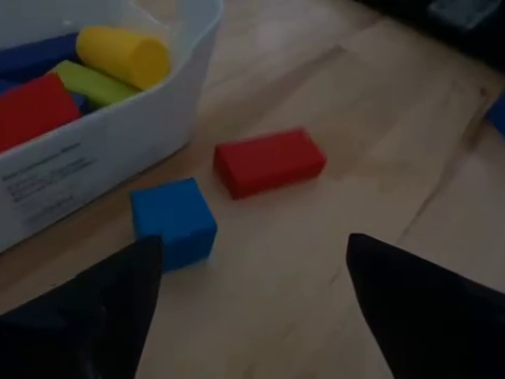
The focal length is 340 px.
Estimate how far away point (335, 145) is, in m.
0.23
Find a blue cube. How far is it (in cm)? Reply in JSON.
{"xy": [174, 220], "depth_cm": 14.5}
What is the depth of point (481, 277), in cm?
18.4
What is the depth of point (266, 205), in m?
0.19
